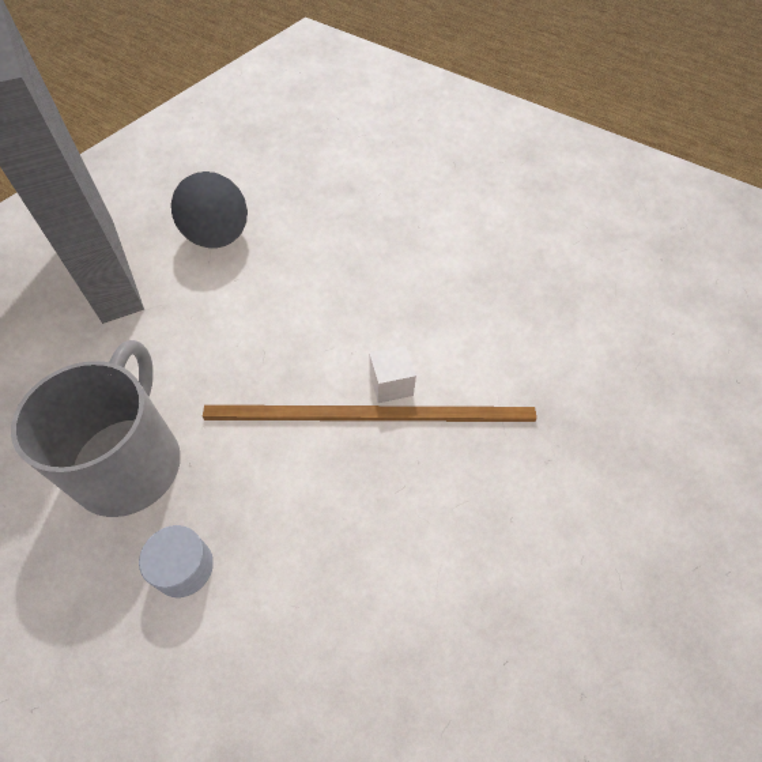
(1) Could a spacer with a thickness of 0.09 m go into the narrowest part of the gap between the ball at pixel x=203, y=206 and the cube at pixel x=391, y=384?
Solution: yes
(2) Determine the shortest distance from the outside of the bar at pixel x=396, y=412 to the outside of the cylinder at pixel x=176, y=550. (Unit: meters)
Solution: 0.09 m
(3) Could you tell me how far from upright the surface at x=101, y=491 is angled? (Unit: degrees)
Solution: 0 degrees
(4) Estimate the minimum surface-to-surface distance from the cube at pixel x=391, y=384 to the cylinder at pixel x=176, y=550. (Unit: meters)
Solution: 0.16 m
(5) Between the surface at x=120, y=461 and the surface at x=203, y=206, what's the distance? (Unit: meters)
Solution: 0.24 m
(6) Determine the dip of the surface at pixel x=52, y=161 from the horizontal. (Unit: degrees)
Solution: 90 degrees
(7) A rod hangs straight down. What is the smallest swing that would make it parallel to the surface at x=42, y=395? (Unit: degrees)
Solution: 1 degree
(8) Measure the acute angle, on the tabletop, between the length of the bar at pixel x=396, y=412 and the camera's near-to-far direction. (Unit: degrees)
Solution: 88 degrees
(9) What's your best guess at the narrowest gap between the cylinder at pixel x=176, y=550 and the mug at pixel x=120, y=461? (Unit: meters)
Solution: 0.03 m
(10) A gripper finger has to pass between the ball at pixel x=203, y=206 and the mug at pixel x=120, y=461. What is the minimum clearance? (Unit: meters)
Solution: 0.13 m
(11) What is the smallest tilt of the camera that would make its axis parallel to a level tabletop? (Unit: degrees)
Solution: 57 degrees
